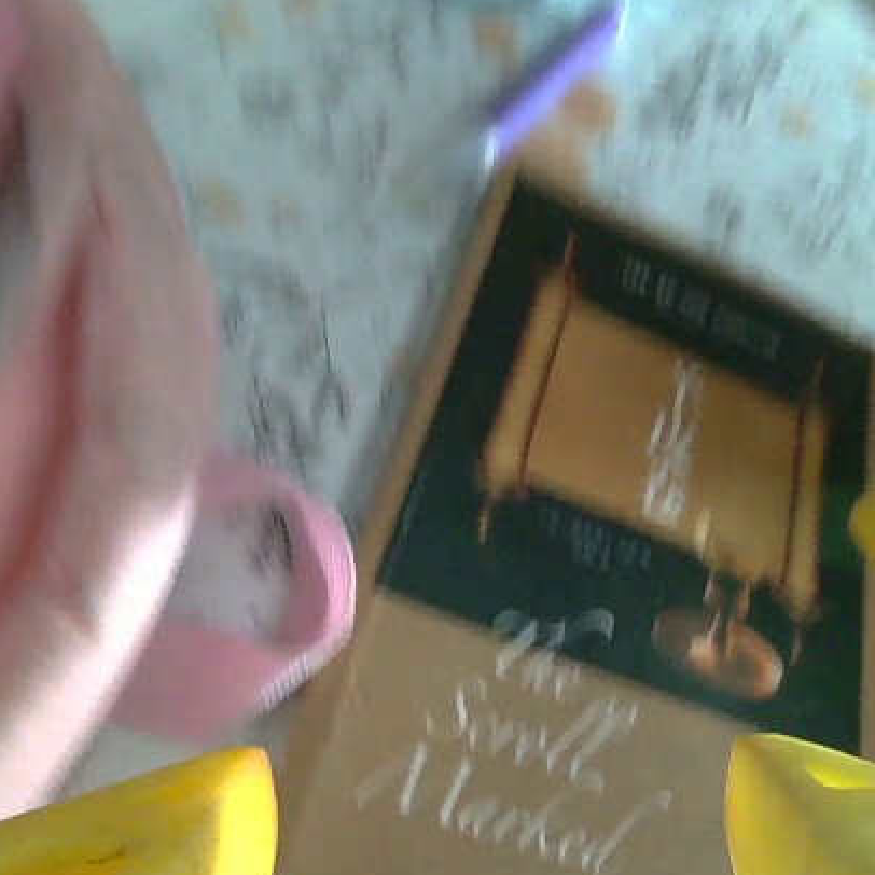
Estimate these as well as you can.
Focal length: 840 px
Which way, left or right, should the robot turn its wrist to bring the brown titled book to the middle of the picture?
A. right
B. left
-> A. right
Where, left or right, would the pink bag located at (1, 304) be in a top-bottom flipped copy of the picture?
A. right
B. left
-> B. left
